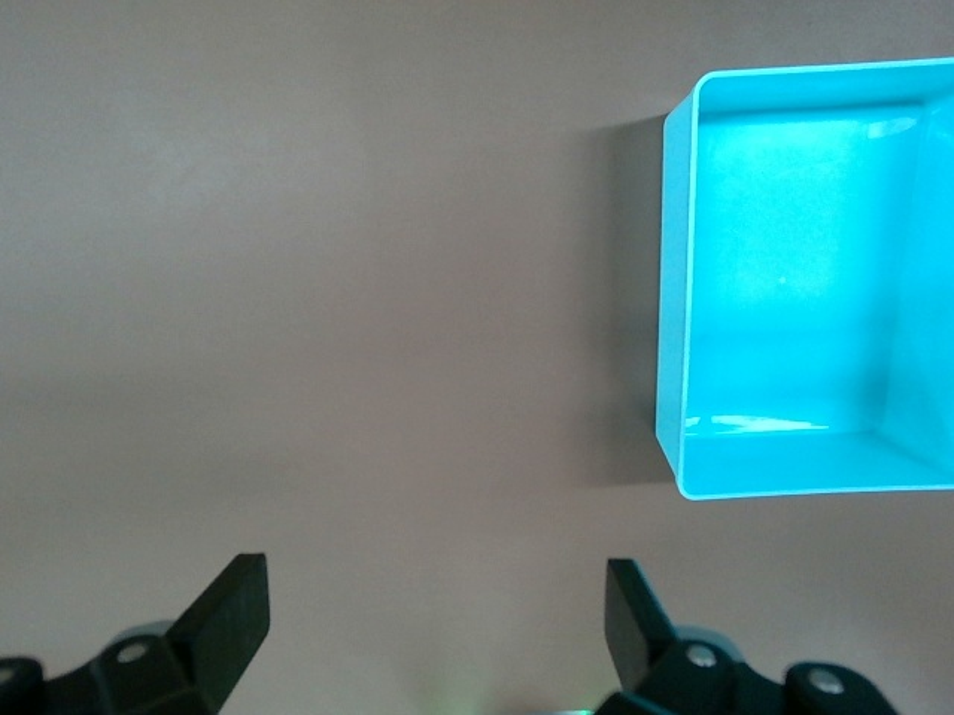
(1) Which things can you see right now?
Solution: I can see a blue container, a plain greyish surface and my two black gripper fingers.
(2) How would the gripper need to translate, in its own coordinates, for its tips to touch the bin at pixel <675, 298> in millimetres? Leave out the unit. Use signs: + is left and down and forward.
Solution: (-154, -74, 259)
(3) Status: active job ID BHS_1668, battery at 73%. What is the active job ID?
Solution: The active job ID is BHS_1668.
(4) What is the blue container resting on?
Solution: On a plain greyish surface.
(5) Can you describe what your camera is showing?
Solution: My camera shows an empty, glossy blue container on the right of a plain greyish surface, with my black gripper fingers open at the bottom of the view.
